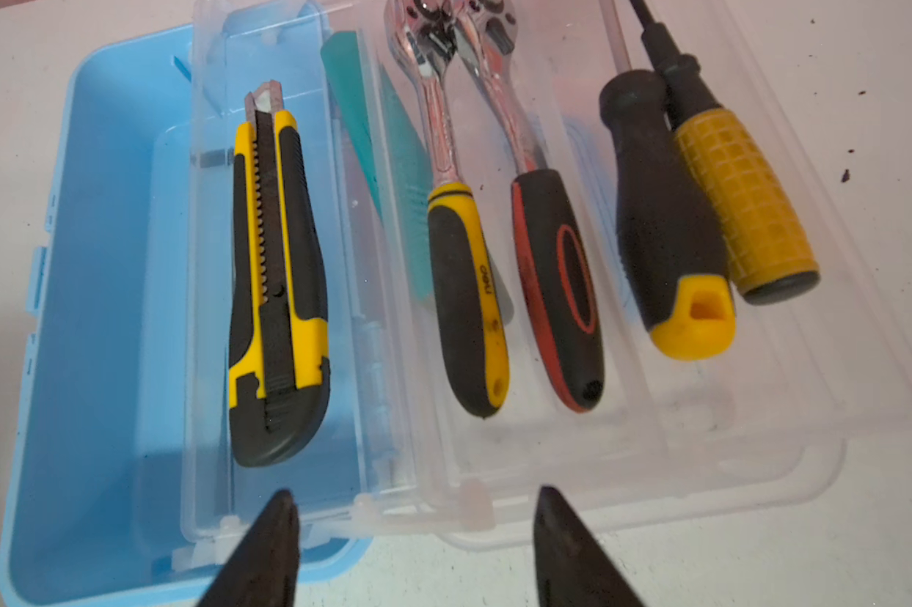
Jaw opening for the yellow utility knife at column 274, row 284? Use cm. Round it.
Something like 4 centimeters.
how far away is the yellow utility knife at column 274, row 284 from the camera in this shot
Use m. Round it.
Looks like 0.20 meters.
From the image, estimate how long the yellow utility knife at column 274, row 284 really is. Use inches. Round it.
Roughly 6 inches.
